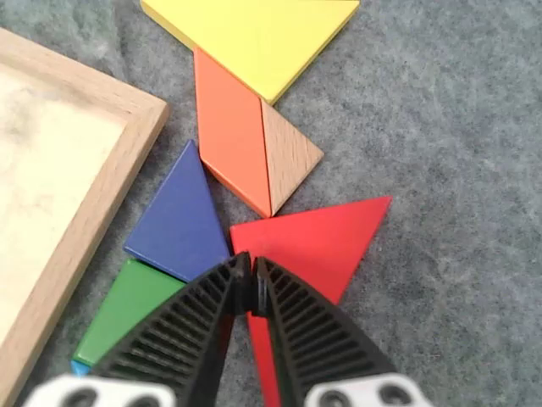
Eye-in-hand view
Question: Give me the range from the camera to the spot at (80, 148). Answer in cm. A rough figure will do.
Answer: 14 cm

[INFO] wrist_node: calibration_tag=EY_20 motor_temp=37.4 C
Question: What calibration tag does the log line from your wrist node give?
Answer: The calibration tag is EY_20.

Question: closer one? the spot at (500, 104) / the spot at (188, 242)
Answer: the spot at (188, 242)

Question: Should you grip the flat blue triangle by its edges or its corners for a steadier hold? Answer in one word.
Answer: Edges

Question: the depth at the red triangle at (318, 241)? Answer in cm. A rough figure will do.
Answer: 15 cm

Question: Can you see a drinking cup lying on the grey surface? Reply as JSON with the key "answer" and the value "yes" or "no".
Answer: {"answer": "no"}

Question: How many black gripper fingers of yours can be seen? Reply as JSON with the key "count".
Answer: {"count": 2}

Question: What's the distance to the spot at (254, 331) from the camera position? Answer in cm. A rough figure will do.
Answer: 14 cm

